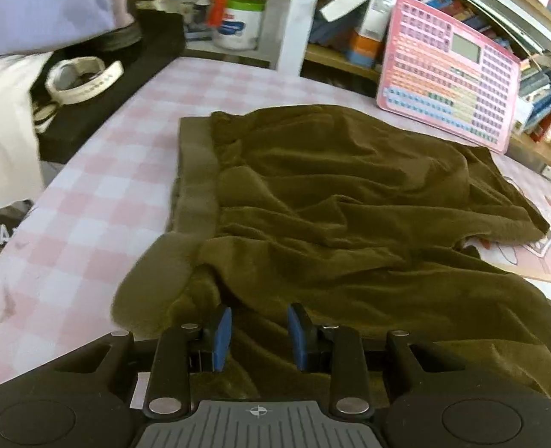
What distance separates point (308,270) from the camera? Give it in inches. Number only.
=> 8.1
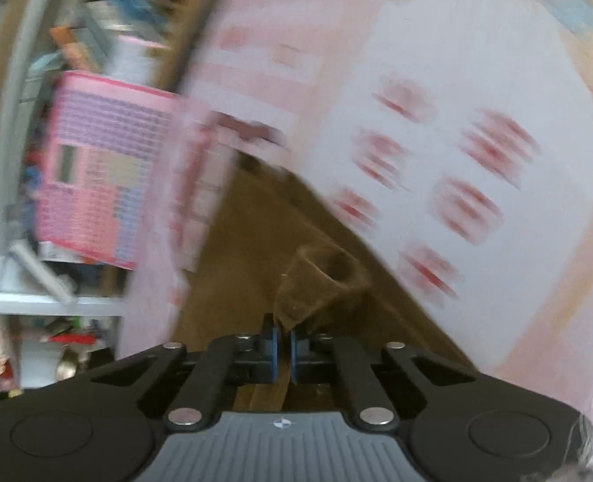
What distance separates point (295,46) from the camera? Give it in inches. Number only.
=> 9.7
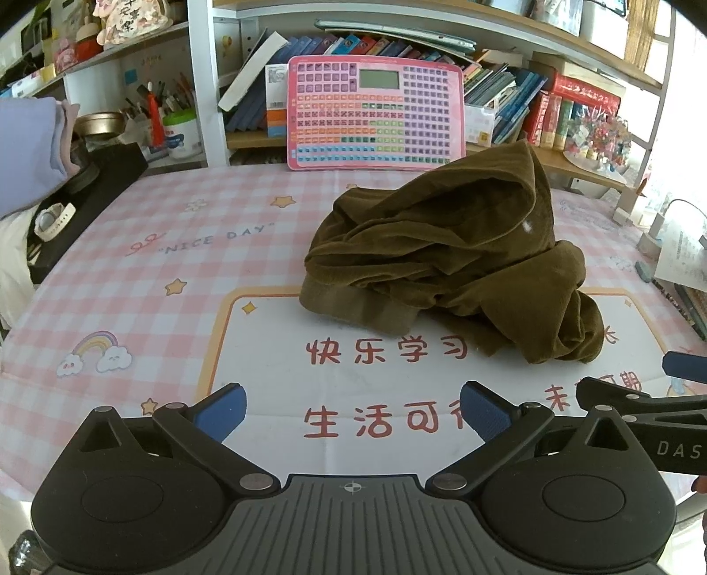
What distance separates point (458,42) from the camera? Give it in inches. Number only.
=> 16.0
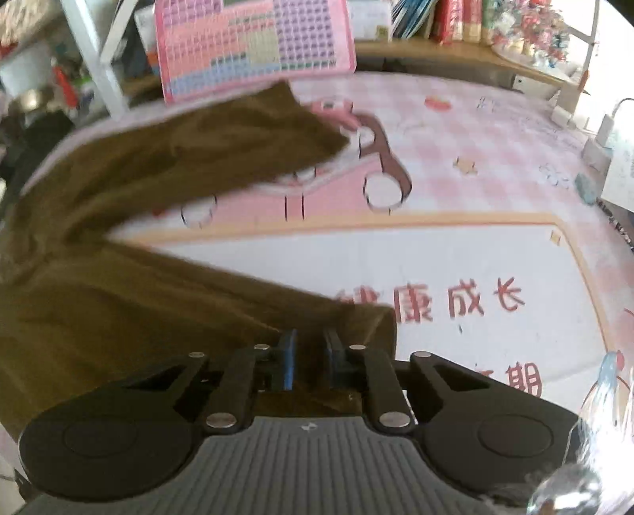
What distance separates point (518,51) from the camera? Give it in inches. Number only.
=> 12.9
